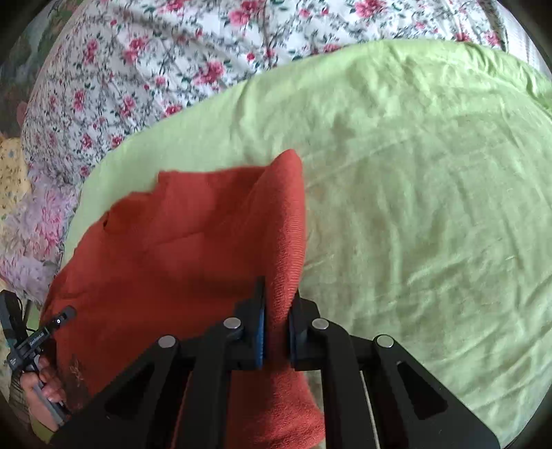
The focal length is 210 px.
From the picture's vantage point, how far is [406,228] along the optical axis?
0.119 m

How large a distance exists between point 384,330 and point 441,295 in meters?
0.040

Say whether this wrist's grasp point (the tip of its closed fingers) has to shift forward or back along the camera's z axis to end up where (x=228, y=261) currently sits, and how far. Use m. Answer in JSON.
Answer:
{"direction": "forward", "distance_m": 0.032}

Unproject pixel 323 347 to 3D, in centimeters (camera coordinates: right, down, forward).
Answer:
(1.8, 4.3, 6.8)

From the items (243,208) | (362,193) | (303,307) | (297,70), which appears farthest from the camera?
(297,70)

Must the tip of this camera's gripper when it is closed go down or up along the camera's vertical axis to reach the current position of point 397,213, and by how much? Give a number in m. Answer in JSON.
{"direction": "up", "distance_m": 0.047}

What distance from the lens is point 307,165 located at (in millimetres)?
179

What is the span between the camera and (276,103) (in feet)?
0.728

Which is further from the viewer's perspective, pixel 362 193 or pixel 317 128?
pixel 317 128

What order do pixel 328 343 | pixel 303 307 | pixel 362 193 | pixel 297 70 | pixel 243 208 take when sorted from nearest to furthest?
1. pixel 328 343
2. pixel 303 307
3. pixel 362 193
4. pixel 243 208
5. pixel 297 70

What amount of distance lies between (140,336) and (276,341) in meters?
0.144

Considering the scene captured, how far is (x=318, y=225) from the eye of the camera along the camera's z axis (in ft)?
0.497

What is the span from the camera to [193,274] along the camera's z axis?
167mm

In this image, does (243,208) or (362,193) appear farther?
(243,208)

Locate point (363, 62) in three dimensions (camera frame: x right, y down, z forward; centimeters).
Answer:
(10.9, -20.4, 18.3)

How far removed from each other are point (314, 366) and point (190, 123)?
1.046ft

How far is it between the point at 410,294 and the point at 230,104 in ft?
0.956

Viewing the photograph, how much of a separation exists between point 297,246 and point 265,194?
0.054m

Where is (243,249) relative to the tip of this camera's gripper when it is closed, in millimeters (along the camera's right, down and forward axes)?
(-24, -22, 29)

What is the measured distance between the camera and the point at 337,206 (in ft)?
0.491

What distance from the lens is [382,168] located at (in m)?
0.143

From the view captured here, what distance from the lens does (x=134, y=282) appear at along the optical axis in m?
0.184

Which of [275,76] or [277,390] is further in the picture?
[275,76]

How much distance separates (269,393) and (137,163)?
0.363m

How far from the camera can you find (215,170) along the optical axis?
0.225 m

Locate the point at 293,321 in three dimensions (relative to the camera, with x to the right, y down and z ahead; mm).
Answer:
(8, 38, 83)

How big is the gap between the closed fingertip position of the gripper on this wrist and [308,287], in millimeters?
22
